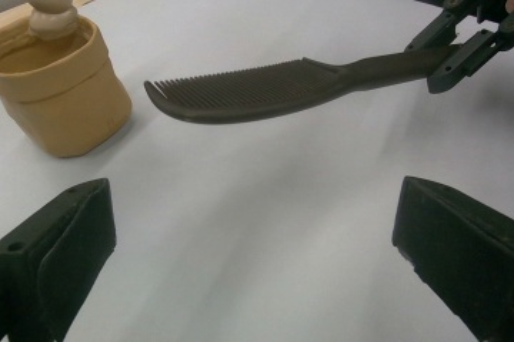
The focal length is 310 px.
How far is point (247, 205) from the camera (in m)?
0.22
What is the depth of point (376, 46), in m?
0.35
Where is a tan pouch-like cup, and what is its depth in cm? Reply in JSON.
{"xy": [53, 81], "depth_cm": 18.3}
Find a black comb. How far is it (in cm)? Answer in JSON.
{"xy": [270, 91], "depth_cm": 16.0}
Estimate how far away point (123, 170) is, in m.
0.23
